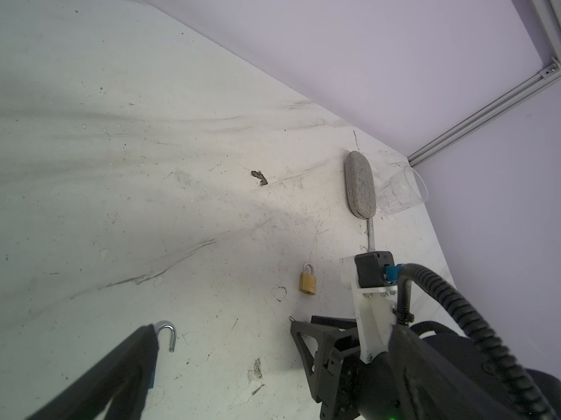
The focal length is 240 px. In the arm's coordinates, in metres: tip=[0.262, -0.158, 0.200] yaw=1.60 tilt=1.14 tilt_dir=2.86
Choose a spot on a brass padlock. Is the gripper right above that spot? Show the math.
Brass padlock: pixel (308, 280)
Spot straight below the gripper: (165, 362)
Offset right in the picture: about 0.171 m
Offset up in the picture: about 0.094 m
Picture right, in the arm's axes = (cos(yaw), sin(yaw)) = (cos(1.60), sin(1.60)) = (-0.029, 1.000)
Picture up, in the arm's axes = (-sin(yaw), cos(yaw)) = (-1.000, -0.029)
Move = offset right * picture right + offset up * picture up = 0.171 * (-0.029, 1.000) + 0.094 * (-1.000, -0.029) = (-0.099, 0.168) m
Target = tip + move = (0.262, -0.158) + (-0.099, 0.168) = (0.163, 0.010) m
Distance to move = sqrt((-0.099)^2 + 0.168^2) = 0.195 m
Lined up (within 0.02 m)? 0.195 >= 0.02, so no
